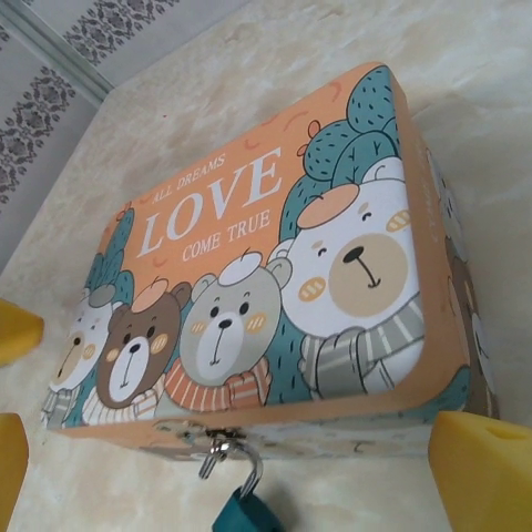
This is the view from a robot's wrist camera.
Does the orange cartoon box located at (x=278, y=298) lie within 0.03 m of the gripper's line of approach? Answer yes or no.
Yes
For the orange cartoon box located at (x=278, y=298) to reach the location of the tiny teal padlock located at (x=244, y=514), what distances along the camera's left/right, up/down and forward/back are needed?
Left: 0.009 m, down: 0.082 m, forward: 0.027 m
